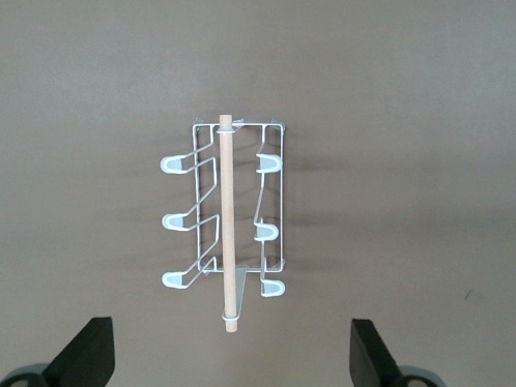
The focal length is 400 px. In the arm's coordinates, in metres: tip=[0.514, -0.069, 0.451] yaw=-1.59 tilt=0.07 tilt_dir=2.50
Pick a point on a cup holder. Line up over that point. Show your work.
Cup holder: pixel (268, 233)
Where the gripper would land: (262, 189)
Gap right in the picture ≈ 0.011 m
Gap up in the picture ≈ -0.029 m
Picture right, in the arm's axes = (cos(yaw), sin(yaw)) = (cos(-1.59), sin(-1.59)) = (-0.019, -1.000)
Picture up, in the arm's axes = (-sin(yaw), cos(yaw)) = (1.000, -0.019)
Move = gap right × picture right + gap up × picture up = 0.011 × (-0.019, -1.000) + (-0.029) × (1.000, -0.019) = (-0.029, -0.010) m
New position = tip + move = (0.514, -0.069) + (-0.029, -0.010) = (0.485, -0.079) m
Length of the move = √((-0.029)² + (-0.010)²) = 0.031 m
Lined up to begin with (within 0.02 m)? 0.031 ≥ 0.02, so no
